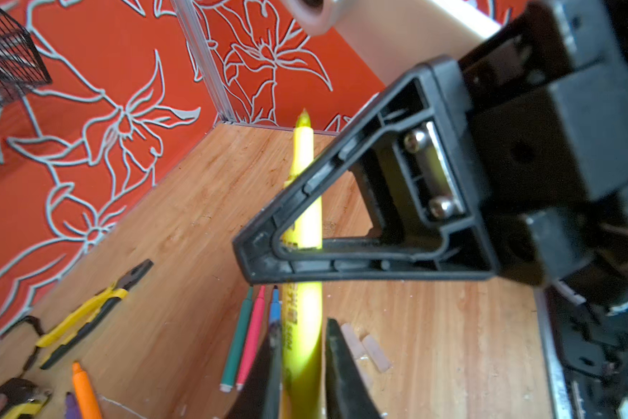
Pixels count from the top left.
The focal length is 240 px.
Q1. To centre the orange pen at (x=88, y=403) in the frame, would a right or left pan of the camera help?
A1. left

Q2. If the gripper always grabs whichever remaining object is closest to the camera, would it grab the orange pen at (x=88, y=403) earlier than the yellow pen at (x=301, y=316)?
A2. no

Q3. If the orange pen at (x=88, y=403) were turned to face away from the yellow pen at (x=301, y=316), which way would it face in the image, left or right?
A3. left

